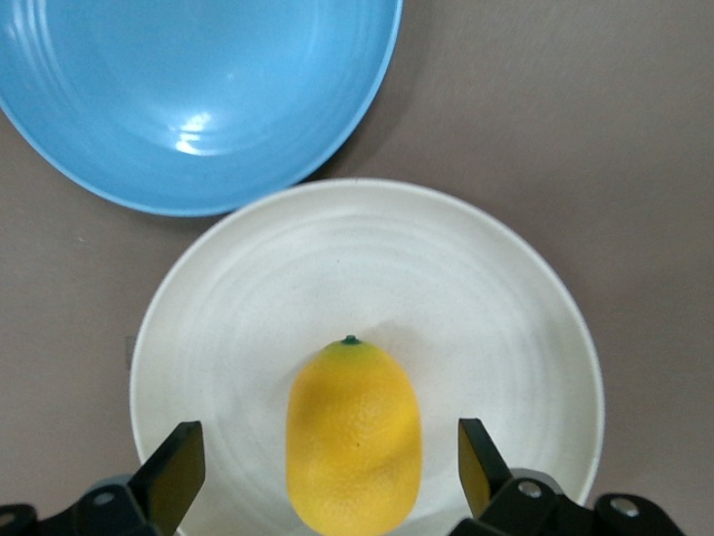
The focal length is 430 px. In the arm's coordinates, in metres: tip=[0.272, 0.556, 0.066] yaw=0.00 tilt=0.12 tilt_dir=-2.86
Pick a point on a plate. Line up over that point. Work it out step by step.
Plate: at (391, 262)
Spot straight below the gripper: (333, 419)
Gap right in the image ≈ 0.021 m
Gap up in the image ≈ 0.056 m
Image right, in the arm's axes = (cos(yaw), sin(yaw)) = (cos(0.00), sin(0.00)) = (1.000, 0.000)
Image up, in the arm's axes = (-sin(yaw), cos(yaw)) = (0.000, 1.000)
Move = gap right × image right + gap up × image up = 0.021 × (1.000, 0.000) + 0.056 × (0.000, 1.000) = (0.021, 0.056) m
New position = tip + move = (0.272, 0.556) + (0.021, 0.056) = (0.293, 0.612) m
Distance to move = √(0.021² + 0.056²) = 0.060 m
Lined up to begin with (within 0.02 m)? 0.060 ≥ 0.02, so no
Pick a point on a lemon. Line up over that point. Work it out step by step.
Lemon: at (353, 446)
Spot straight below the gripper: (333, 419)
Gap right in the image ≈ 0.007 m
Gap up in the image ≈ -0.010 m
Image right, in the arm's axes = (cos(yaw), sin(yaw)) = (cos(0.00), sin(0.00)) = (1.000, 0.000)
Image up, in the arm's axes = (-sin(yaw), cos(yaw)) = (0.000, 1.000)
Move = gap right × image right + gap up × image up = 0.007 × (1.000, 0.000) + (-0.010) × (0.000, 1.000) = (0.007, -0.010) m
New position = tip + move = (0.272, 0.556) + (0.007, -0.010) = (0.279, 0.546) m
Distance to move = √(0.007² + (-0.010)²) = 0.012 m
Lined up to begin with (within 0.02 m)? 0.012 < 0.02, so yes
